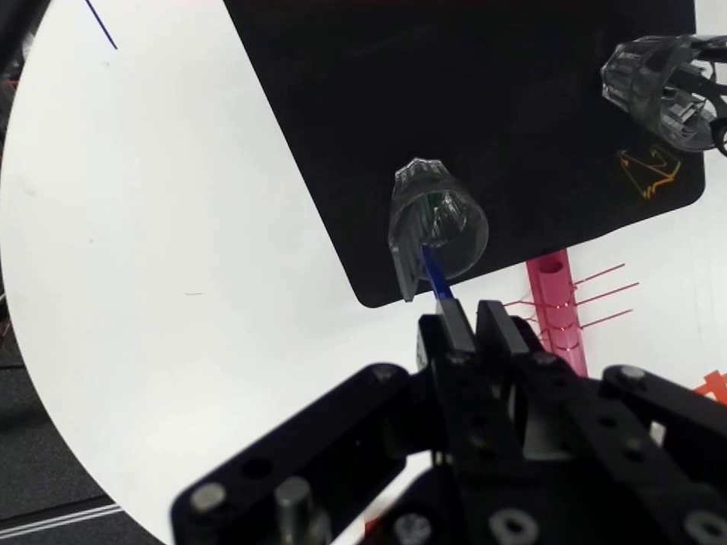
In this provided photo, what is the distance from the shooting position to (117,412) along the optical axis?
673 mm

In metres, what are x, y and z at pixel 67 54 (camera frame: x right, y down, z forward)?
(-0.255, -0.189, 0.483)

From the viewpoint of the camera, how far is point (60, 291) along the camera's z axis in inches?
23.40

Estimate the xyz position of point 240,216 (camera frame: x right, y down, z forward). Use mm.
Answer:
(-123, -56, 555)

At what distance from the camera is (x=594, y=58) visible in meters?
0.481

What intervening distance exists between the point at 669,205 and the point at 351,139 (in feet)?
1.076

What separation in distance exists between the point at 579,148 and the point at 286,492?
50.8 centimetres

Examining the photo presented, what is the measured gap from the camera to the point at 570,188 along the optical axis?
537 mm

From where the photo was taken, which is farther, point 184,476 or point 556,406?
point 184,476

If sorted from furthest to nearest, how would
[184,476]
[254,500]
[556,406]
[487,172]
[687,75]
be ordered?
[184,476], [487,172], [687,75], [556,406], [254,500]

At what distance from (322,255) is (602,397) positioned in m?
0.473

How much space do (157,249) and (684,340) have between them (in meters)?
0.598

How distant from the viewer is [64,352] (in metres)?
0.631

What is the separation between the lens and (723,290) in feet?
1.971

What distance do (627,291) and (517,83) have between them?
0.269m

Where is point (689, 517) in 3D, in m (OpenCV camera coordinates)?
(0.045, 0.034, 0.075)

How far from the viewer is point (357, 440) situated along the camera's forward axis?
0.103 metres

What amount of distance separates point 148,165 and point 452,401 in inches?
19.45

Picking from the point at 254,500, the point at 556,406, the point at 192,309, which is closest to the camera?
the point at 254,500

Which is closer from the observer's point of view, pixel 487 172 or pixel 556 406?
pixel 556 406

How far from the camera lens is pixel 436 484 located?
93 millimetres

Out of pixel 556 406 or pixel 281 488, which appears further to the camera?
pixel 556 406

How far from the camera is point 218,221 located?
0.557 meters
